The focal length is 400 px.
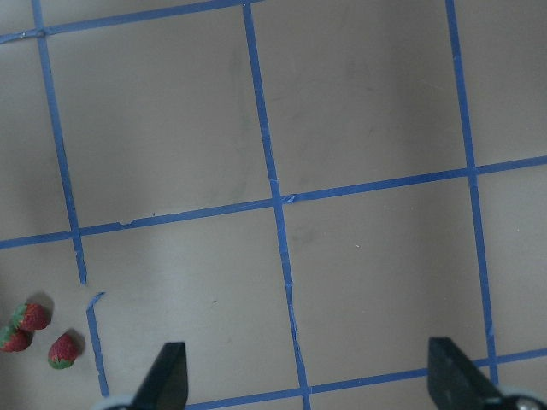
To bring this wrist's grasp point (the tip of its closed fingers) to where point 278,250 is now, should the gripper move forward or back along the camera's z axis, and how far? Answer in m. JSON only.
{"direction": "forward", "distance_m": 0.317}

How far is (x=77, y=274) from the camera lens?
0.477m

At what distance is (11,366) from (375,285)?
0.457m

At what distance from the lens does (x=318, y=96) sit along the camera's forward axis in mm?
465

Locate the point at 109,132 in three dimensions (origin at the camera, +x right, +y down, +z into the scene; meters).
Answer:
(-0.193, -0.086, 0.465)

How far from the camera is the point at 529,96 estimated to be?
0.467m

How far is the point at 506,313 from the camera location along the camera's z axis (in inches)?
19.15

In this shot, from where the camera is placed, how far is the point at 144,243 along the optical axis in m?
0.475

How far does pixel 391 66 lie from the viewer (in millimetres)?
463

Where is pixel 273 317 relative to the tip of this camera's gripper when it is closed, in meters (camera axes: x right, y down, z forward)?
(-0.013, 0.077, 0.323)

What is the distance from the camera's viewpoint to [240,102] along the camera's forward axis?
0.464m

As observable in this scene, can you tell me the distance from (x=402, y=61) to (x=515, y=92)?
0.139 meters

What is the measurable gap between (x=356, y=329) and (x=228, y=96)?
0.319 meters

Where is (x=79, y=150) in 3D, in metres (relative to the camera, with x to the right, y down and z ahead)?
(-0.229, -0.066, 0.466)

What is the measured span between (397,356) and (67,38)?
1.791ft

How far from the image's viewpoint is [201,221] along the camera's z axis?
0.474 m

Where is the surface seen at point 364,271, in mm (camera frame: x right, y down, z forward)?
(109, 78, 481)

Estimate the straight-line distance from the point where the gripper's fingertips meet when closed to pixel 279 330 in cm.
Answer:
33.8

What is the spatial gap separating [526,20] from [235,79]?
34.8 centimetres

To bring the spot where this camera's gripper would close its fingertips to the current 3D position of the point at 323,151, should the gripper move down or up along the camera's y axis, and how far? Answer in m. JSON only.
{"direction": "up", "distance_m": 0.123}

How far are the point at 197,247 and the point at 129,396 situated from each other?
8.11 inches

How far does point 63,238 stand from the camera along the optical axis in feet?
1.553
